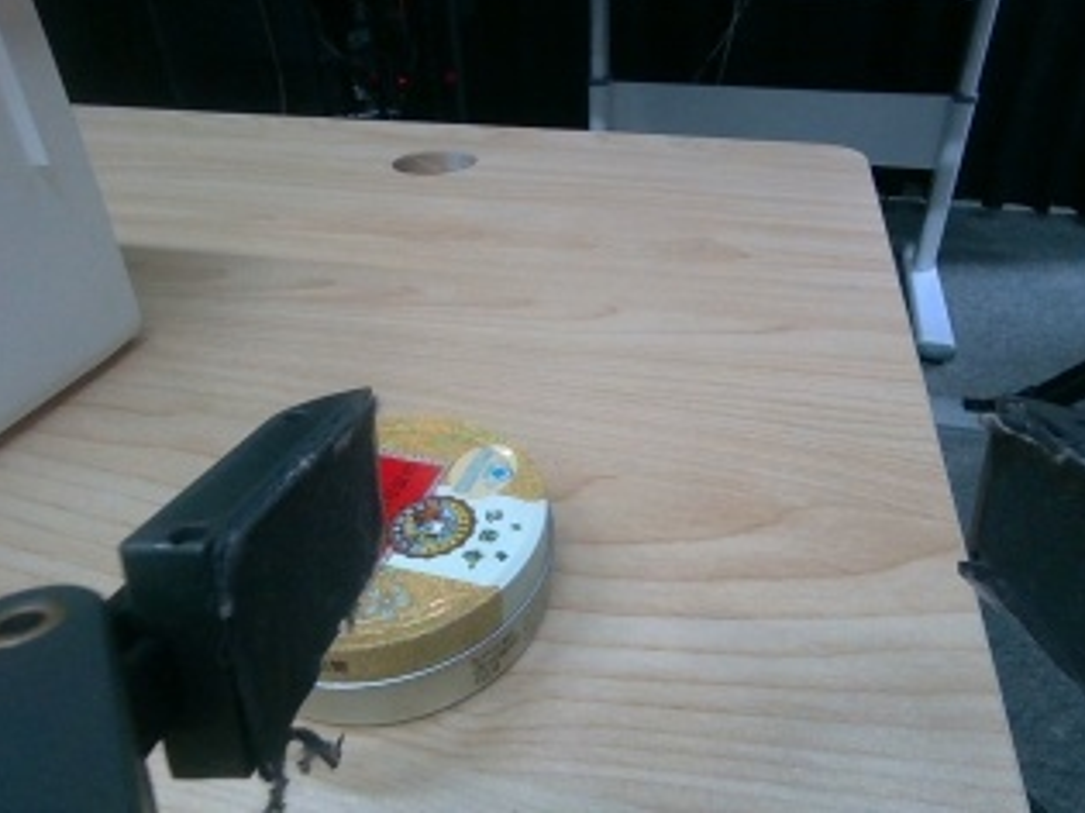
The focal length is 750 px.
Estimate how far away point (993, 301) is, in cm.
152.3
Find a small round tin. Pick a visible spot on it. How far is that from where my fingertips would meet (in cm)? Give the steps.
Where the fingertips would meet: pixel (660, 442), depth ≈ 11.2 cm
Small round tin: pixel (439, 632), depth ≈ 13.5 cm
Ahead = object depth - fingertip depth = 13.5 - 11.2 = 2.3 cm
Right of the fingertips ≈ -3.8 cm
Down from the fingertips ≈ 3.6 cm
Total distance = sqrt(ahead^2 + right^2 + down^2) = sqrt(2.3^2 + (-3.8)^2 + 3.6^2) = 5.7 cm
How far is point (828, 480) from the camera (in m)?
0.202
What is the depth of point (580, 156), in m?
0.451
